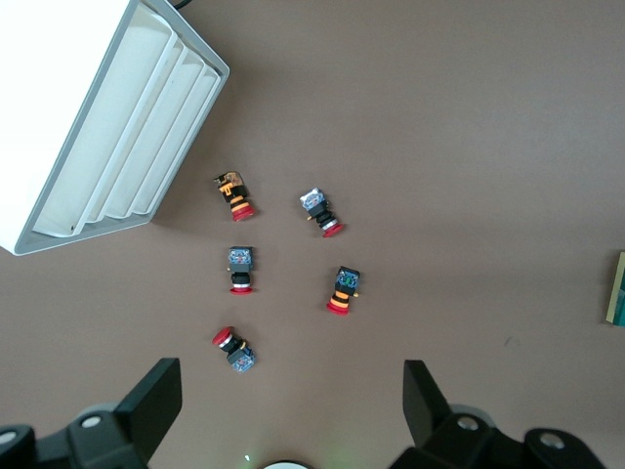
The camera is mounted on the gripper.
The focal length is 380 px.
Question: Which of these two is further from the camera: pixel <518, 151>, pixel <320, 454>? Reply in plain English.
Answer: Of pixel <518, 151> and pixel <320, 454>, the camera is farther from pixel <320, 454>.

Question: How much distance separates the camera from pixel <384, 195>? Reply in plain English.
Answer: The photo places pixel <384, 195> at a depth of 24.5 in.

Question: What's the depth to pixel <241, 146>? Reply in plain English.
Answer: The depth at pixel <241, 146> is 24.2 in.

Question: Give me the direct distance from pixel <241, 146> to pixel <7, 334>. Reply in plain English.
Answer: From pixel <241, 146> to pixel <7, 334> it is 21.8 in.

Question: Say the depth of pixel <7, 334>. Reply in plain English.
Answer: Pixel <7, 334> sits 27.0 in from the camera.

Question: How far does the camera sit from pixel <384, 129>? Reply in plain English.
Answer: Judging by eye, pixel <384, 129> is 23.8 in from the camera.

